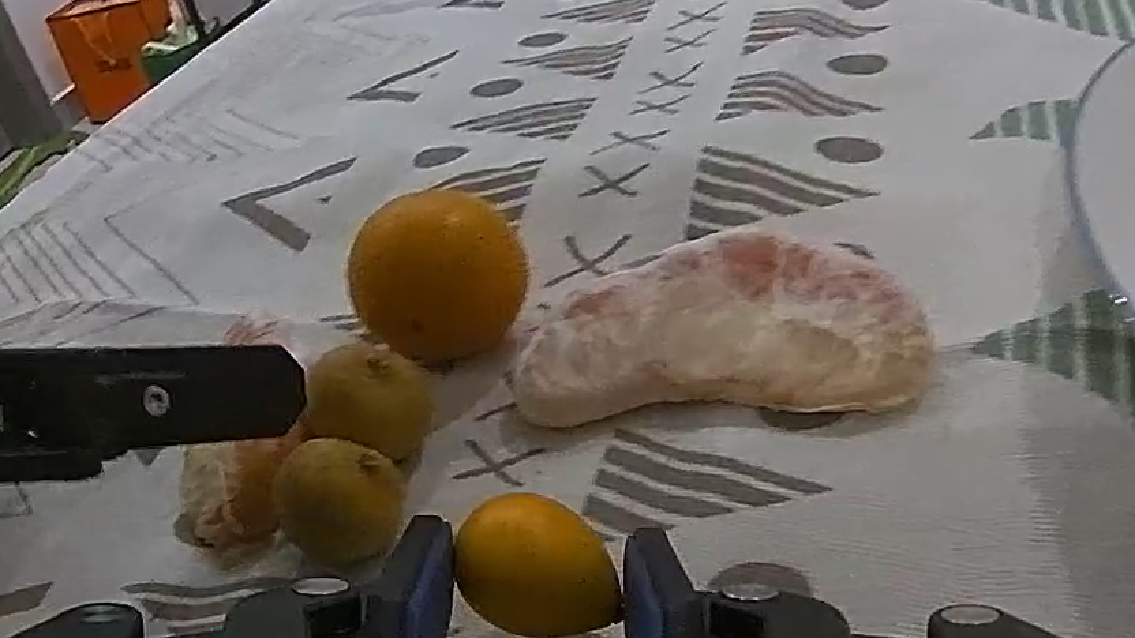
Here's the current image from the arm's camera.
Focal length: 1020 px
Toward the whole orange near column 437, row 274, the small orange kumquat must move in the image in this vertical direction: up.
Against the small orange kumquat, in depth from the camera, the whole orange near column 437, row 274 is farther.
